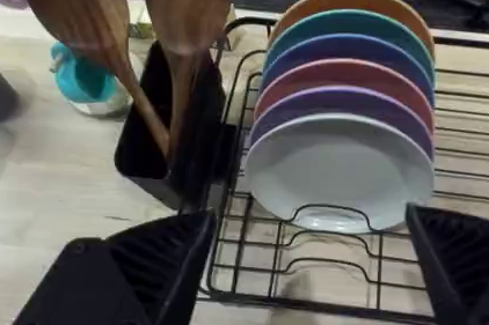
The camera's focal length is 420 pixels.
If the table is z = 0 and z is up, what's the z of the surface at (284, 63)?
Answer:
about 14.2 centimetres
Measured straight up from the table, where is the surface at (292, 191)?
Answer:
about 5.1 centimetres
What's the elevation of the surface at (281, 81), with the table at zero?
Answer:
about 14.4 centimetres
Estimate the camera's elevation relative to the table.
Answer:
about 45.4 centimetres
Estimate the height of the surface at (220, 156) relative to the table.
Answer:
about 3.5 centimetres
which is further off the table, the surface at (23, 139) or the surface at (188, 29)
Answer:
the surface at (188, 29)
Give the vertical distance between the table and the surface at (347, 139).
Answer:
about 12.4 centimetres
